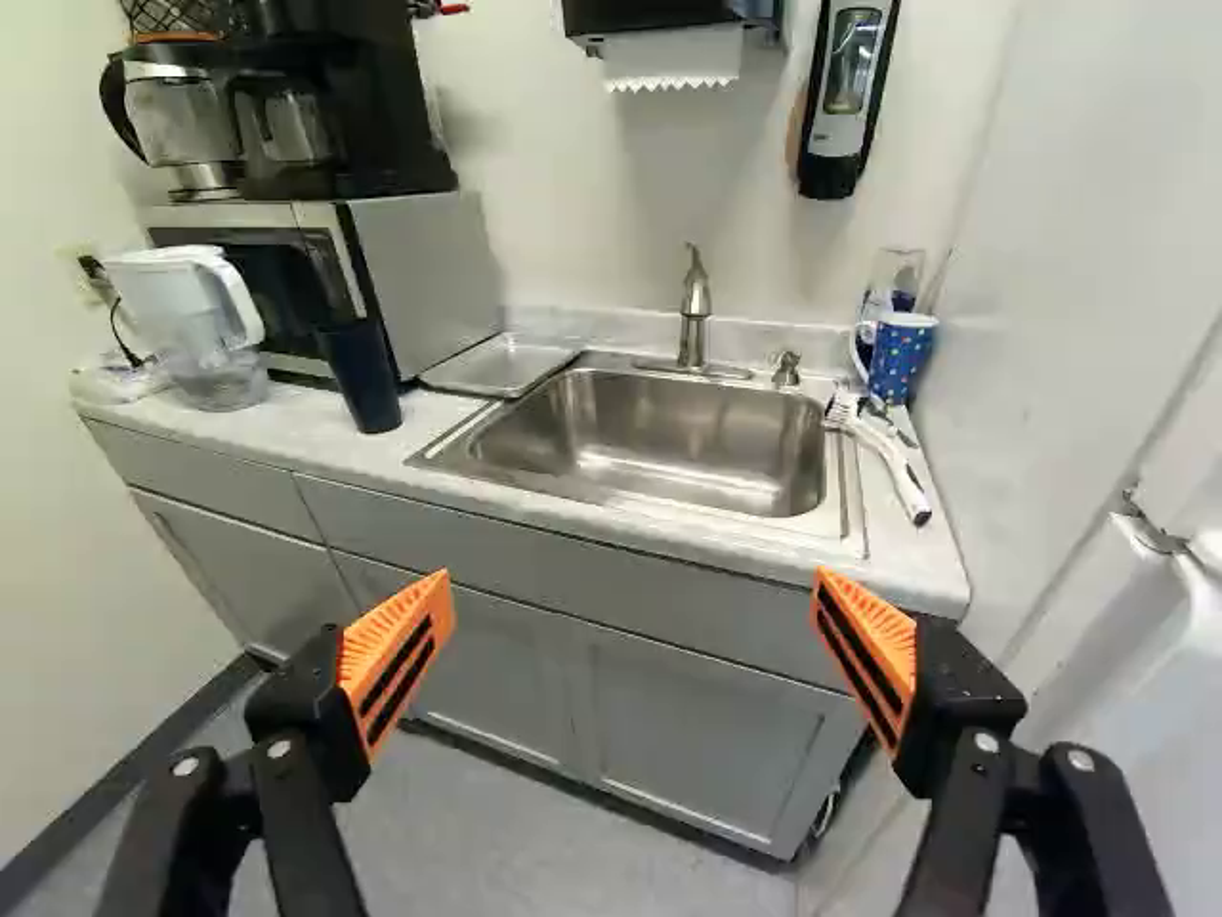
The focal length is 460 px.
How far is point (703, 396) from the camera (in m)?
0.873
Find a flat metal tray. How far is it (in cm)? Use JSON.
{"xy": [499, 363], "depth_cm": 94.4}
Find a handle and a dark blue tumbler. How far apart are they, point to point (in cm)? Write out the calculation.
Handle: at (862, 352), depth ≈ 81.4 cm
Dark blue tumbler: at (359, 377), depth ≈ 67.2 cm
Gap across the image ≈ 82.1 cm
Depth gap = 81.4 - 67.2 = 14.2 cm
Distance = √(gap across the image² + depth gap²) = √(82.1² + 14.2²) = 83.3 cm
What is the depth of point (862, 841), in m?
0.590
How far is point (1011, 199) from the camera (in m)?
0.521
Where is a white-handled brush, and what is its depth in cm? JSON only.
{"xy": [883, 447], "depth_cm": 64.0}
